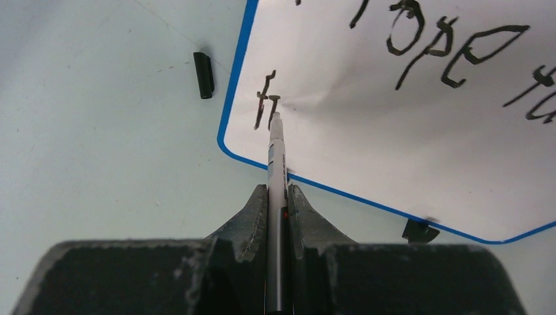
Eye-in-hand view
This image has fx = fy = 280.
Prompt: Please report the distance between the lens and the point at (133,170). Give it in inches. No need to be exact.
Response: around 10 inches

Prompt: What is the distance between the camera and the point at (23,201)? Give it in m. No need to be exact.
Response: around 0.25 meters

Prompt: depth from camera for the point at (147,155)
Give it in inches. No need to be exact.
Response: around 10 inches

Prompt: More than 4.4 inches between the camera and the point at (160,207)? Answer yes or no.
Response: yes

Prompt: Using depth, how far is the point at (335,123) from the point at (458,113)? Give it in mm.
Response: around 78 millimeters

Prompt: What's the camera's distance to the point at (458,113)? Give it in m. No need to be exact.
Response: around 0.18 meters

